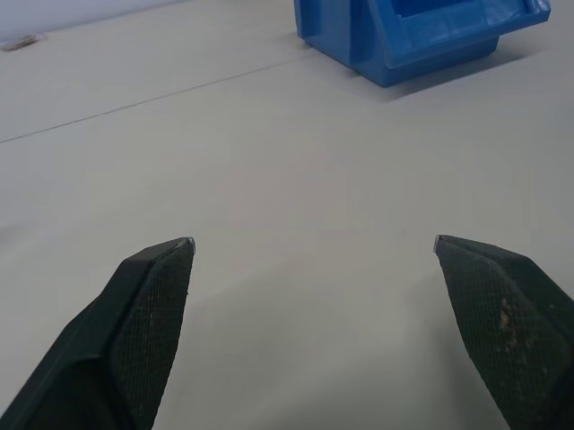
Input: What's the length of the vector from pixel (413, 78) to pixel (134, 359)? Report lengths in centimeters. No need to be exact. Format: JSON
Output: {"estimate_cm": 24}
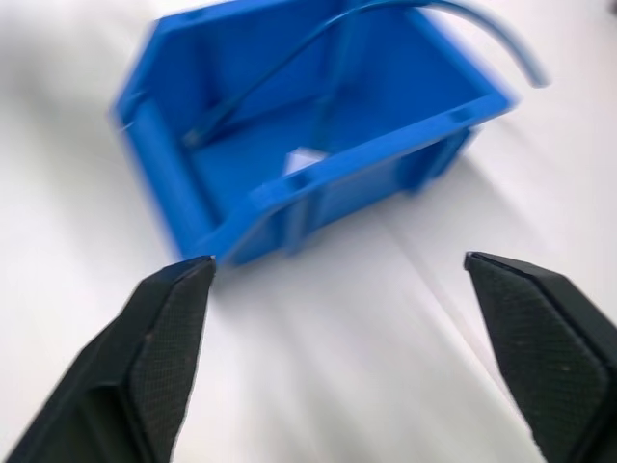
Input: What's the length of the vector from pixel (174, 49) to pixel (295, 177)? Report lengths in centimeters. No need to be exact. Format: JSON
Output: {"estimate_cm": 10}
